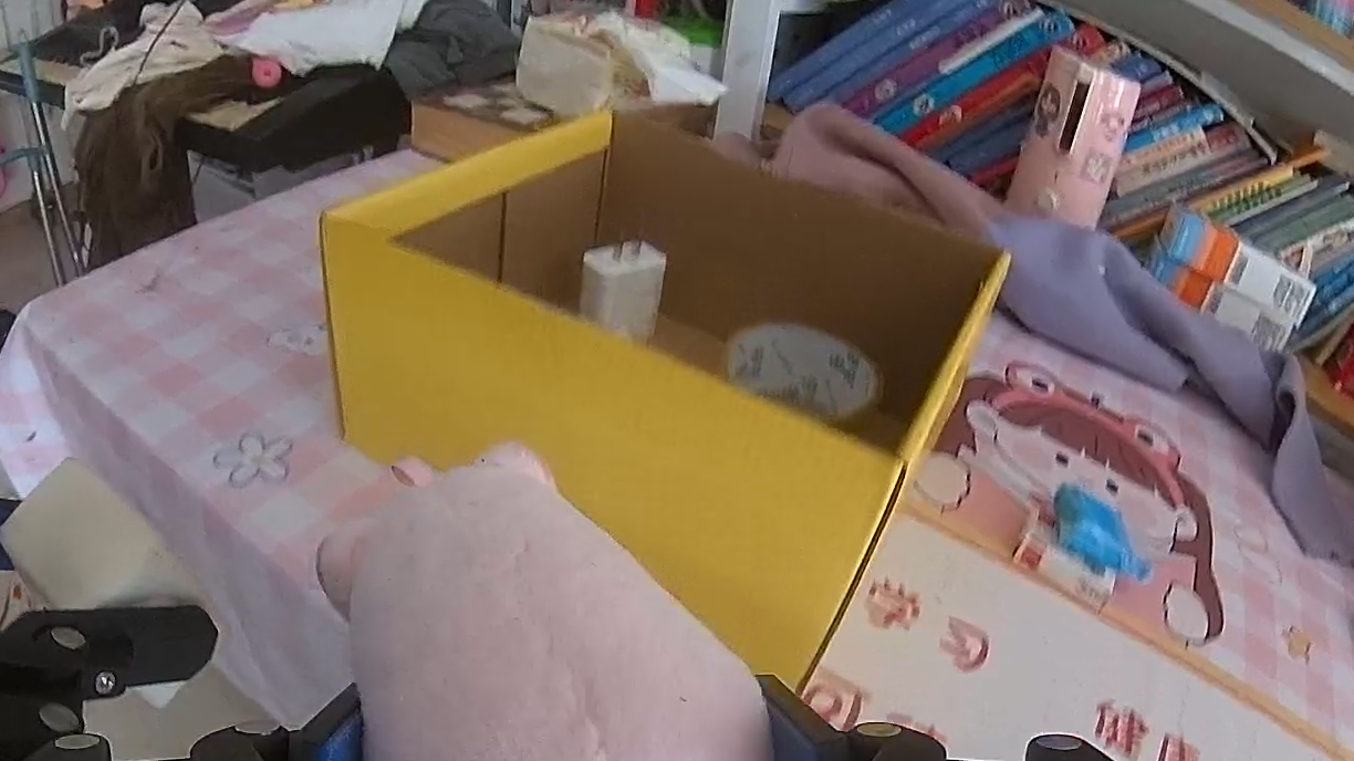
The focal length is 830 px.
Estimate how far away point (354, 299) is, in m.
0.318
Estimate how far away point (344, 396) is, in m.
0.363
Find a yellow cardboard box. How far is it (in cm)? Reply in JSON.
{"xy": [748, 503], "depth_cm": 25.6}
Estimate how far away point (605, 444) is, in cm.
27.9
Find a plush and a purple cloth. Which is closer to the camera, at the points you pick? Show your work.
Plush: pixel (564, 743), depth ≈ 10.2 cm
Purple cloth: pixel (1074, 289), depth ≈ 50.3 cm
Compare the depths: 10.2 < 50.3
Closer to the camera: plush
